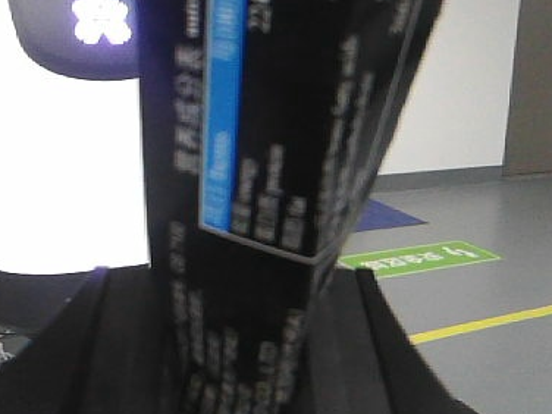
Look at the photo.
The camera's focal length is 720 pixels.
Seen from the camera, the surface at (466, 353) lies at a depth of 248 cm.
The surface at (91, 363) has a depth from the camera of 9 cm.
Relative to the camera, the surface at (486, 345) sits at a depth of 254 cm.
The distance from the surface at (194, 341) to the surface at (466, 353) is 252 cm.
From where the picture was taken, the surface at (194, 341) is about 9 cm away.
